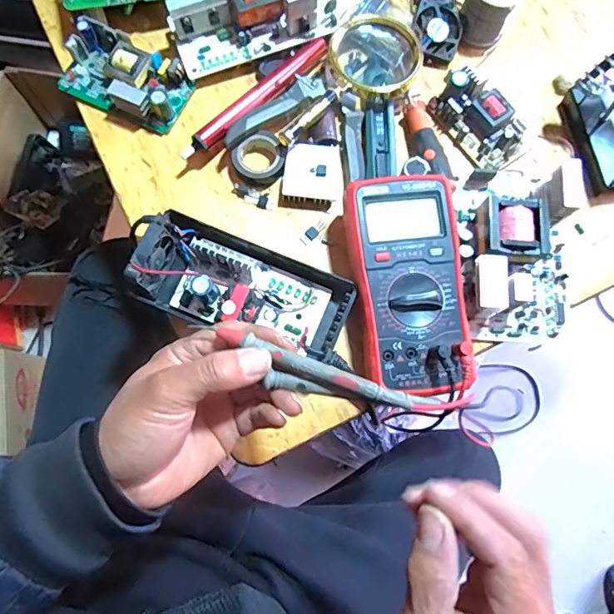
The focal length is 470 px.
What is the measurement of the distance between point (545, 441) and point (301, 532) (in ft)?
2.289

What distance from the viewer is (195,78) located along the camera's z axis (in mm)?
465

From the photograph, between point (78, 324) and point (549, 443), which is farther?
point (549, 443)

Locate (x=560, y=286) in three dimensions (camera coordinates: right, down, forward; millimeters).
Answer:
(230, -19, 425)

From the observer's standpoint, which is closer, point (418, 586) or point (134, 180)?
point (418, 586)

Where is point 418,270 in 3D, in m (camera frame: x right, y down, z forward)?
(0.091, -0.030, 0.384)

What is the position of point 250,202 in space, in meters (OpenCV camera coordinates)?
(-0.054, -0.099, 0.443)

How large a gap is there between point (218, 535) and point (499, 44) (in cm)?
58.7

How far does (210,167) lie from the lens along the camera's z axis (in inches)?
17.76

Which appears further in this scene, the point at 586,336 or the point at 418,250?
the point at 586,336

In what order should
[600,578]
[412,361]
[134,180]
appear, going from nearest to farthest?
1. [412,361]
2. [134,180]
3. [600,578]

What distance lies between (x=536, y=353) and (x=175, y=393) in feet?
3.004

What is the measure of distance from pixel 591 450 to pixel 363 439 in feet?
1.644

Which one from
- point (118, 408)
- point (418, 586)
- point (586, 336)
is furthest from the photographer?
point (586, 336)

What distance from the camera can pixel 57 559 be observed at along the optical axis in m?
0.271

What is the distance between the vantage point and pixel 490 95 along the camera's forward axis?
0.446 meters

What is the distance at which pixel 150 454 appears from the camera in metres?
0.270

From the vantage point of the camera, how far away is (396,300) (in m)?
0.378

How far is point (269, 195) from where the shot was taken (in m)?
0.444

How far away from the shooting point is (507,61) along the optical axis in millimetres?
488

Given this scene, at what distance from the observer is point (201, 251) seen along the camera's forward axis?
393 millimetres

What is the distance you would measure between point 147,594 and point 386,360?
27.9cm

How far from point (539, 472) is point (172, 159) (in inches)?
36.83
